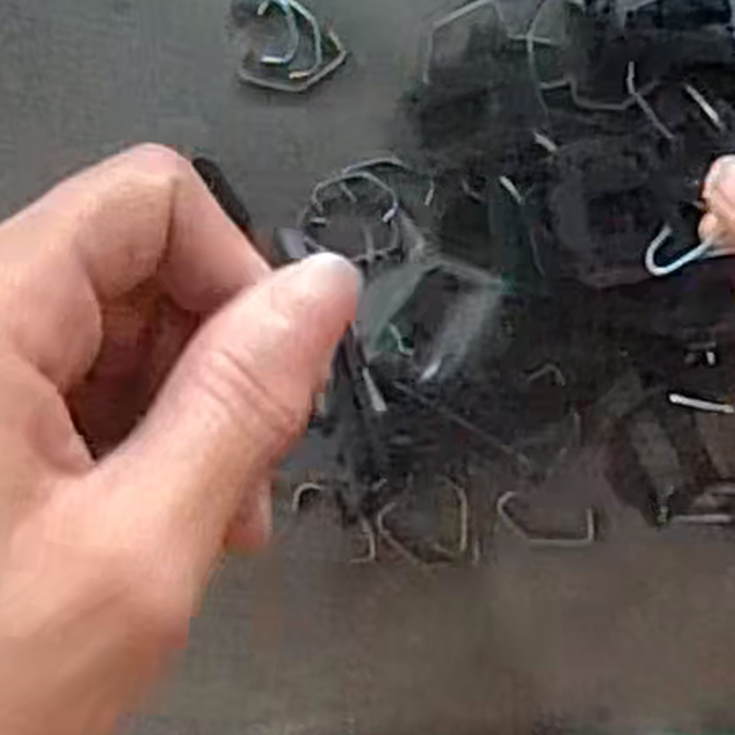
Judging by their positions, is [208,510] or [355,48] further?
[355,48]

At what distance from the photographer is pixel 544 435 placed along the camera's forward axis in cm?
43.3

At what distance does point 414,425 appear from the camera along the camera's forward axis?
428 mm

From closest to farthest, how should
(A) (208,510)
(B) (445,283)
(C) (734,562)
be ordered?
(A) (208,510) → (B) (445,283) → (C) (734,562)

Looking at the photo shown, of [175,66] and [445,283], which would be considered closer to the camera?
[445,283]

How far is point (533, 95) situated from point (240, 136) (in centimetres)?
11.0

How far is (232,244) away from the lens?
6.72 inches

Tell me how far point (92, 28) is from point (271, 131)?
0.259 feet

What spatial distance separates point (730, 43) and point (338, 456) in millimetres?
205

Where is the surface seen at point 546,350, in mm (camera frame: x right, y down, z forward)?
(67, -7, 426)

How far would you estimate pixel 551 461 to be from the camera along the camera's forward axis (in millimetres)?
434

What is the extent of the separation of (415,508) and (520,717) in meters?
0.097

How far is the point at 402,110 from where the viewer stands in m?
0.417

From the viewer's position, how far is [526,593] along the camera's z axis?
17.54 inches

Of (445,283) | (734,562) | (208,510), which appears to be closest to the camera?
(208,510)

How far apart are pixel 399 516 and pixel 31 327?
0.301m

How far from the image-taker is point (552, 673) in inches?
17.87

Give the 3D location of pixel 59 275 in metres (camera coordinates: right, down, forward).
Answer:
(-0.042, -0.013, 0.152)

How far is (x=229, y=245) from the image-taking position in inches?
6.71

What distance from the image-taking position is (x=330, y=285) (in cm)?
16.7

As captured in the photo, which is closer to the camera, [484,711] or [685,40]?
[685,40]

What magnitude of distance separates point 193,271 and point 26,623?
0.057 m

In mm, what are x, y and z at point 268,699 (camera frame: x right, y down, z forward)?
(-39, 130, 458)
